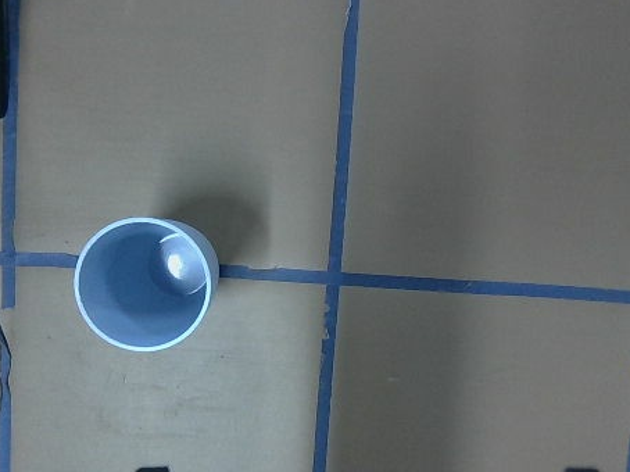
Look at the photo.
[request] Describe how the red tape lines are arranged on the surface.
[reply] The tape lines are blue, not red, and they cross each other to form a grid.
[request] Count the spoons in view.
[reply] None, no spoons are visible.
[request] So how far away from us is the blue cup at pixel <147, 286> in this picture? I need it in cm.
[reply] 47.2 cm
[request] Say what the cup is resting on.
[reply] A grey surface marked with tape
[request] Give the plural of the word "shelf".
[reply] Shelves
